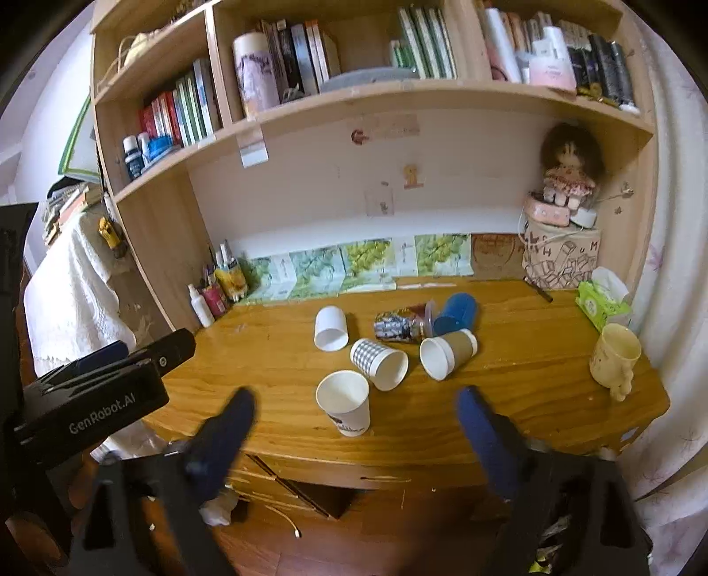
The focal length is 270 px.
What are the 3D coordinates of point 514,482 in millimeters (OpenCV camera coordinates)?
(48, 52, 62)

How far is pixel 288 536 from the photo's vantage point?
2.542 ft

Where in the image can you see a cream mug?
(615, 356)

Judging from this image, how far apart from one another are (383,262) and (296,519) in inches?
39.98

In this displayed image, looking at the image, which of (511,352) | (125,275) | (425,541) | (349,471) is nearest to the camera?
(349,471)

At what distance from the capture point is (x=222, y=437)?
7.9cm

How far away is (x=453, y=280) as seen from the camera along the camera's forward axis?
68.6cm

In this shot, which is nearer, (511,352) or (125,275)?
(511,352)

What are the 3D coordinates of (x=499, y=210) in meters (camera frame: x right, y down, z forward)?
(0.374, -0.272, 0.617)

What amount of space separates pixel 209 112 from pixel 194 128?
5.8 centimetres

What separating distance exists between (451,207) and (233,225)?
0.634m

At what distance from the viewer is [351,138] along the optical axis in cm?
56.8

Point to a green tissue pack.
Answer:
(602,304)

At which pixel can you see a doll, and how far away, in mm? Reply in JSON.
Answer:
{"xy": [568, 177], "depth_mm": 436}

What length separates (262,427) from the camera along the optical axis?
41.8 cm

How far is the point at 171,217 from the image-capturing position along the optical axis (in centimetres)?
60.2

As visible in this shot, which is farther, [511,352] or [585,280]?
[585,280]

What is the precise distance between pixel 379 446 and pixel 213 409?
0.332 metres

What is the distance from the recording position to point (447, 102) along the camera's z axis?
0.386m

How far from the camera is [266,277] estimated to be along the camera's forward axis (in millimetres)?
845
